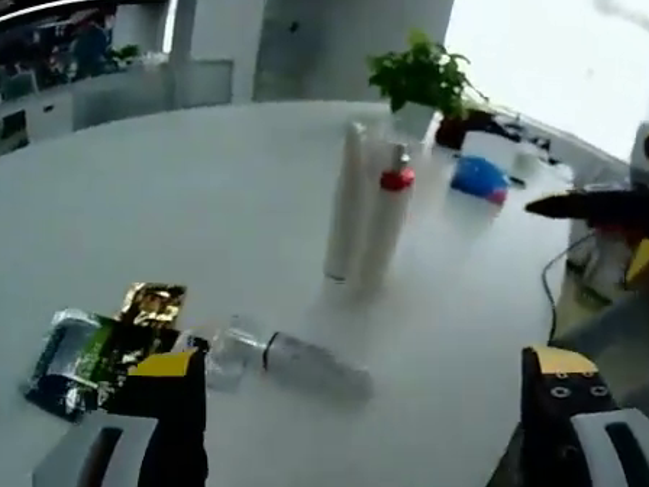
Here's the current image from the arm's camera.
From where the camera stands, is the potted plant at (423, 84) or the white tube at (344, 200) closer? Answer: The white tube is nearer.
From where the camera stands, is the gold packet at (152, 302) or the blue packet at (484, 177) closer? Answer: The gold packet is nearer.
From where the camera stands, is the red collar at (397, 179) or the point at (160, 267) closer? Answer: The red collar at (397, 179) is nearer.
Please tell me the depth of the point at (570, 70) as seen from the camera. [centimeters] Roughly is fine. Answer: Looks like 133 centimeters.
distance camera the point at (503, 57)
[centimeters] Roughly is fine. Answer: Approximately 162 centimeters.
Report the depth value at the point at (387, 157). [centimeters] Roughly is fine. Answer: Its depth is about 26 centimeters.
